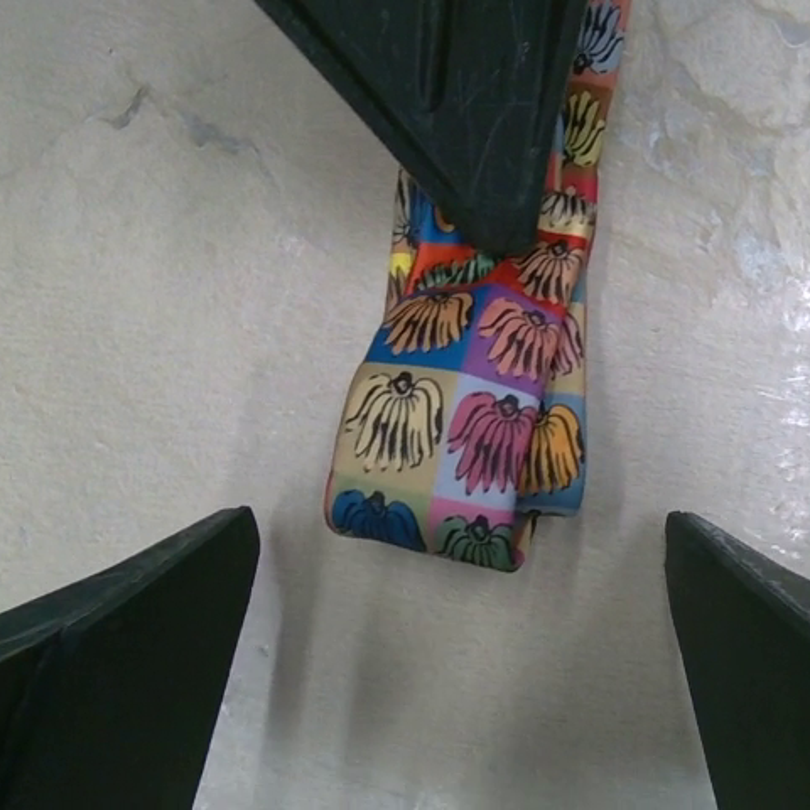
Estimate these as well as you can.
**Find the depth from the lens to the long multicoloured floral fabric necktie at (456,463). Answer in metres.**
approximately 0.130 meters

